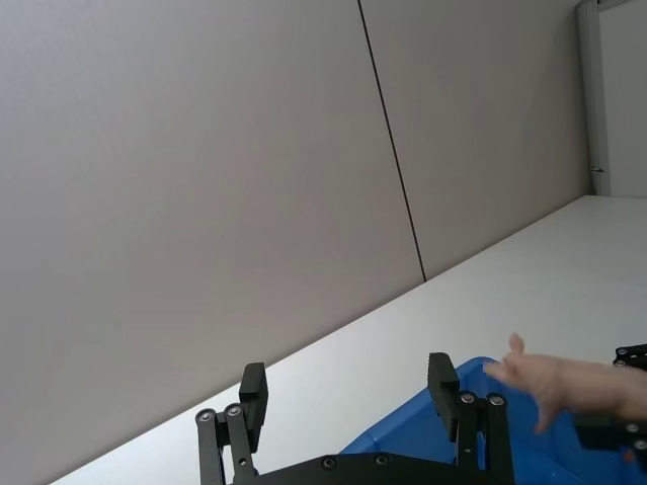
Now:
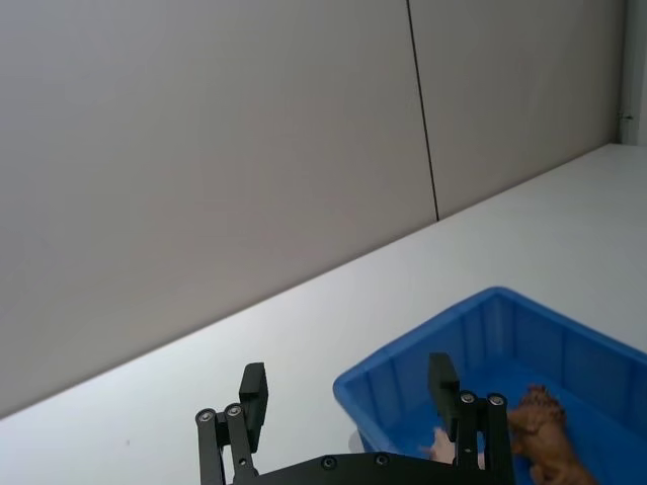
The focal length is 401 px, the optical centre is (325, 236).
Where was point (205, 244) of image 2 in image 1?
[192, 320]
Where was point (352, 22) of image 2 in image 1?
[329, 102]
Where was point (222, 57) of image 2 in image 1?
[206, 141]
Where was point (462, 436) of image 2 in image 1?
on the gripper
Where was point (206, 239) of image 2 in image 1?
[193, 315]
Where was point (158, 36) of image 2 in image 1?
[145, 127]
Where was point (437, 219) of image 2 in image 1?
[424, 279]
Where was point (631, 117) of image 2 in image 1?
[601, 171]
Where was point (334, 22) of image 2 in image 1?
[311, 103]
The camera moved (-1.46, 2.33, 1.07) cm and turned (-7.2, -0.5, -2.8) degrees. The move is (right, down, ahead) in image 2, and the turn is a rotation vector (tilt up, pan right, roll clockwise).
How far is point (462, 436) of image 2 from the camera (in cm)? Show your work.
Same point in image 1: it moves with the camera, so can't triangulate
Depth ≈ 14.3 cm
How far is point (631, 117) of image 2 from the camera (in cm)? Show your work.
Same point in image 1: (601, 171)
Lens distortion: small
With the camera's turn undone = (601, 171) rotated by (7.2, 0.5, 2.8) degrees = (618, 132)
Disparity in y = 132 − 117 = 15 px
Pixels from centre = 132 − 236 = -104 px
Depth = (focal length × move down − pixels from centre × move ahead) / disparity = (401 × 2.33 − (-104) × 1.07) / 15 = (934.33 − (-111.28)) / 15 = 1045.61 / 15 = 69.7 cm
